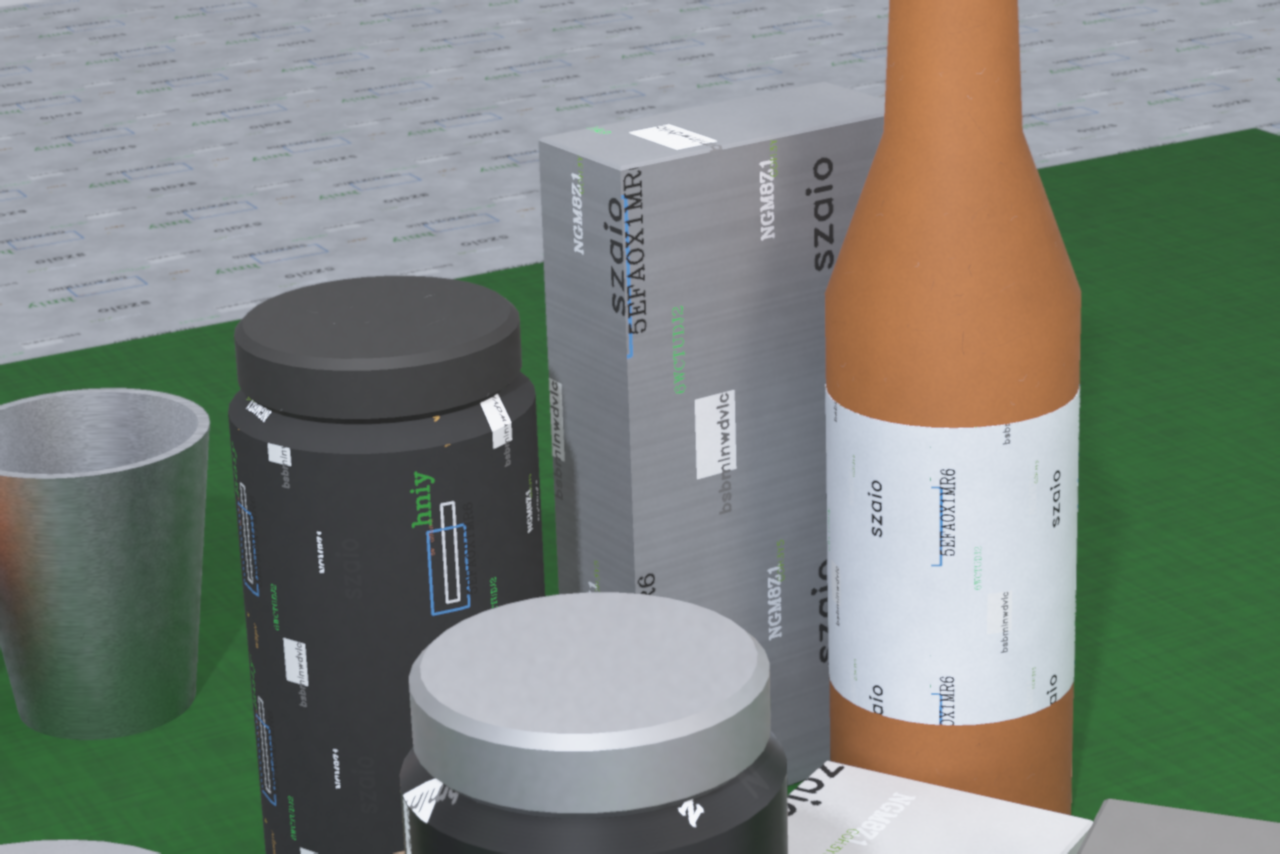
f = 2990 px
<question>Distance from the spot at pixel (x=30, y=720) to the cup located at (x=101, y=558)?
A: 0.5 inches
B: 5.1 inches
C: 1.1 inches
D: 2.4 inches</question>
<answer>D: 2.4 inches</answer>
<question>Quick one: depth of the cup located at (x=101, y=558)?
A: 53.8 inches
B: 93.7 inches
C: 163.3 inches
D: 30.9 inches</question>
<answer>D: 30.9 inches</answer>
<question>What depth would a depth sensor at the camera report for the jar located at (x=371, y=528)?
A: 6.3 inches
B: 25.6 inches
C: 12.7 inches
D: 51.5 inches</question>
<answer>B: 25.6 inches</answer>
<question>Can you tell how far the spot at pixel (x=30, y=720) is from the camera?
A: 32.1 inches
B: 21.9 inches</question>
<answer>A: 32.1 inches</answer>
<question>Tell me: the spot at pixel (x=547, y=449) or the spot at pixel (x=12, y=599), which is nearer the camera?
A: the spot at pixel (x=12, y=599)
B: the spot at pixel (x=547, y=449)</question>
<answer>A: the spot at pixel (x=12, y=599)</answer>
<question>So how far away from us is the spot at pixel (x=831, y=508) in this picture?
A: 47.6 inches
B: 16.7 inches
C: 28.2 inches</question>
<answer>C: 28.2 inches</answer>
